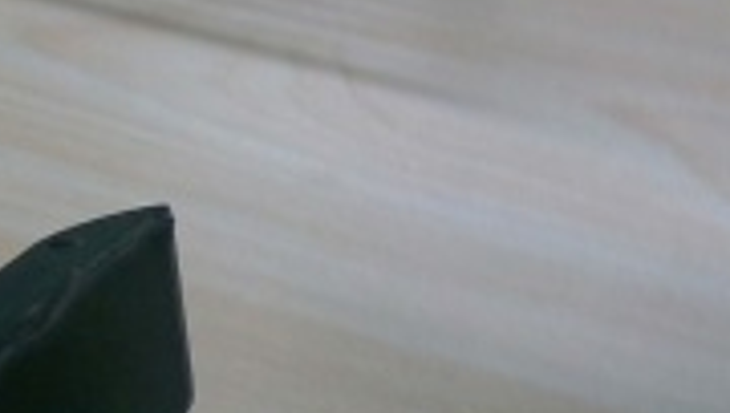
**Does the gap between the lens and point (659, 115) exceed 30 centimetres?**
No.

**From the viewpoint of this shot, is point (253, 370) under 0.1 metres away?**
No.

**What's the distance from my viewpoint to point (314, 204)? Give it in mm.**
213 millimetres.

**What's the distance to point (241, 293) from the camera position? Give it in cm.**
20.7 centimetres.

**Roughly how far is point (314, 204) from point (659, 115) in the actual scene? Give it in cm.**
8.5 centimetres.

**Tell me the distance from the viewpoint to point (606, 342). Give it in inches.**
7.1 inches.

